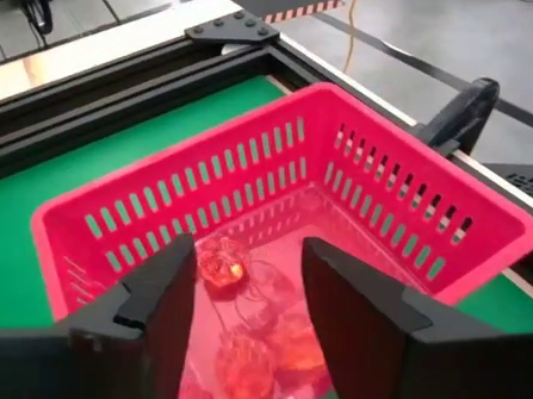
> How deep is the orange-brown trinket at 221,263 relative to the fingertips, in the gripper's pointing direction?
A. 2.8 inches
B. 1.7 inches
A
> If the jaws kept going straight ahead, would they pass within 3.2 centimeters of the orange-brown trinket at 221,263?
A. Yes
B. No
B
